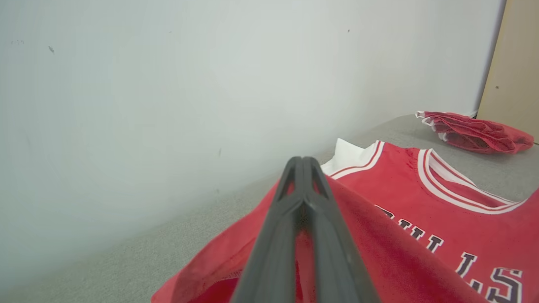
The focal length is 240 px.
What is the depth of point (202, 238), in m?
0.283
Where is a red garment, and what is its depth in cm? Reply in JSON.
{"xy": [496, 248], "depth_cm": 22.2}
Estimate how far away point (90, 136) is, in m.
0.379
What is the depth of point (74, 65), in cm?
33.9
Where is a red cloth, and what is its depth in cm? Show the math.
Pixel: (481, 136)
Endpoints: (469, 150), (476, 119)
Size in the image = sqrt((476 - 469)**2 + (150 - 119)**2) = 32 px
Physical size ~ 5.5 cm
Distance from the camera = focal length * physical size / size in the image = 240 * 5.5 / 32 = 41.2 cm
